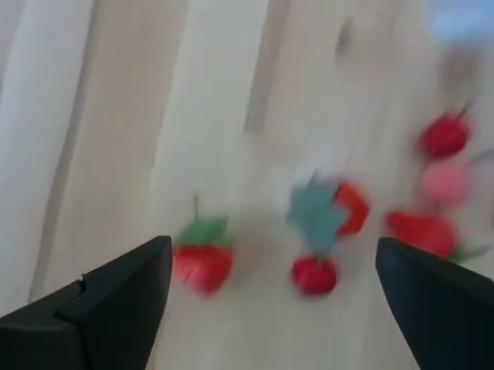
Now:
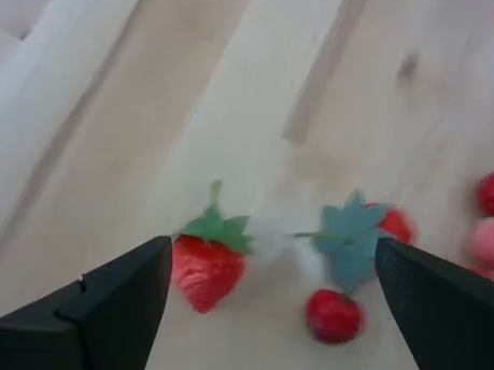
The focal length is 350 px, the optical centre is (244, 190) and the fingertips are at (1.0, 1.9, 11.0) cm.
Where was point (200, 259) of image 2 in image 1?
[196, 260]
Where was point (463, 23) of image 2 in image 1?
out of view
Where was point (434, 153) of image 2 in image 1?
[377, 115]
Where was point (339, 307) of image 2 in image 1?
[317, 269]
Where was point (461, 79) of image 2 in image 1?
[393, 36]
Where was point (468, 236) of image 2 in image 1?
[418, 181]
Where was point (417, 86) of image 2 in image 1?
[354, 54]
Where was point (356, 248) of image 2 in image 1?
[323, 217]
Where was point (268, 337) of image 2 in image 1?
[266, 302]
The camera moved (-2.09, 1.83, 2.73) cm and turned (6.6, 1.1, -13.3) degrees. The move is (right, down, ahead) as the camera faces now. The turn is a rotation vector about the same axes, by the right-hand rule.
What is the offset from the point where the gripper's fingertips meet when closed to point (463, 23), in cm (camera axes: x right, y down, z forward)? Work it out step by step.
Match in image 1: out of view, so can't triangulate
Depth ≈ 21.7 cm
Right of the camera ≈ 13.8 cm
Down from the camera ≈ -10.6 cm
From the fingertips = (right, down, depth) - fingertips = (13.8, -10.6, 21.7) - (1.0, 1.9, 11.0) = (12.8, -12.5, 10.7) cm
Between the fingers? no
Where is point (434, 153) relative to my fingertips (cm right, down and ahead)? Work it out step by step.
Match in image 1: (377, 115)
Lens distortion: small
With the camera's turn undone = (377, 115) rotated by (-6.6, -1.1, 13.3) degrees = (377, 187)
Disparity in x = 377 - 434 = -57 px
Pixels from centre = 377 - 244 = 133 px
Depth = (focal length × move right - pixels from centre × move ahead) / disparity = (350 × (-2.09) - 133 × 2.73) / (-57) = (-731.5 - 363.09) / (-57) = -1094.59 / (-57) = 19.2 cm
Right of the camera = (x - centre x) × depth / focal length = (434 - 244) × 19.2 / 350 = 10.4 cm
Down from the camera = (y - centre y) × depth / focal length = (153 - 190) × 19.2 / 350 = -2.0 cm
From the fingertips = (right, down, depth) - fingertips = (10.4, -2.0, 19.2) - (1.0, 1.9, 11.0) = (9.4, -3.9, 8.2) cm
Between the fingers? no
